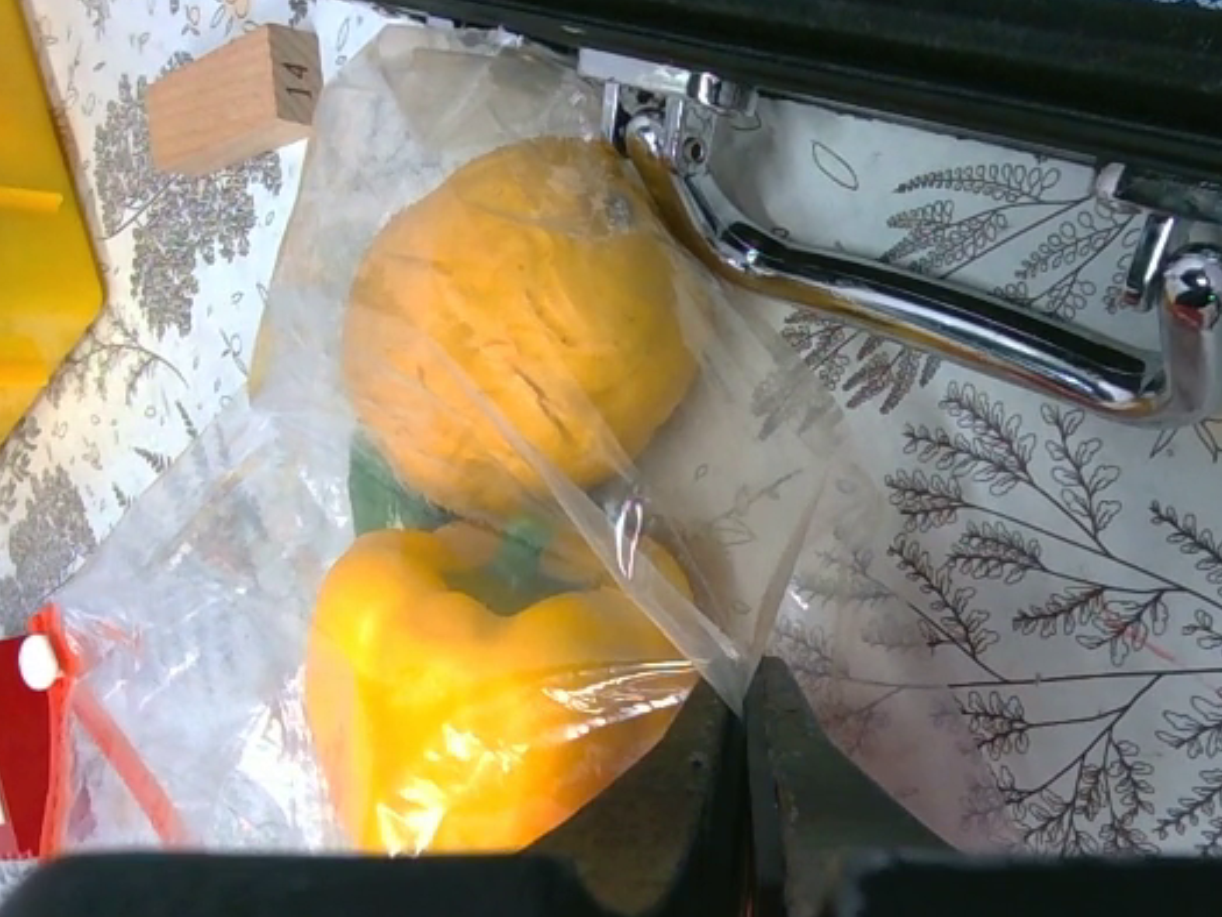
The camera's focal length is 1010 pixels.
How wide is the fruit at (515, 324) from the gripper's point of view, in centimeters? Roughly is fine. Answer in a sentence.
A grasp on the fruit at (515, 324) requires a jaw opening of about 6 cm.
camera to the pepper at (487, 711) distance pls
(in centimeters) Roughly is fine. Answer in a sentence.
The pepper at (487, 711) sits 15 cm from the camera.
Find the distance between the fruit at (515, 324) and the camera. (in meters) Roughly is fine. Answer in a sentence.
From where the picture was taken, the fruit at (515, 324) is about 0.17 m away.
